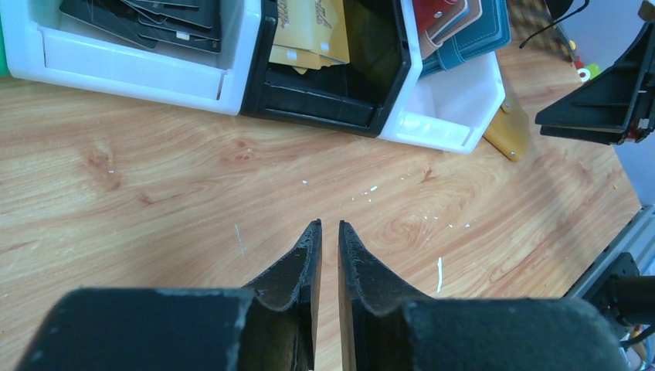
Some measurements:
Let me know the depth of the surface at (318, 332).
That's 0.248 meters.
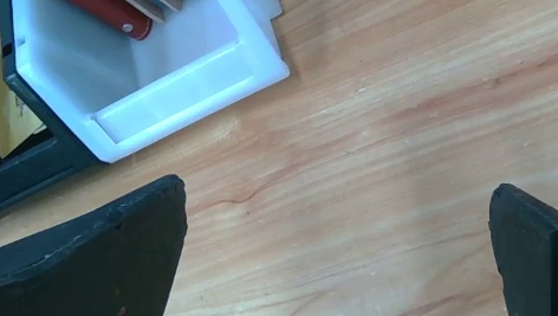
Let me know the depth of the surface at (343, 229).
That's 0.255 meters.
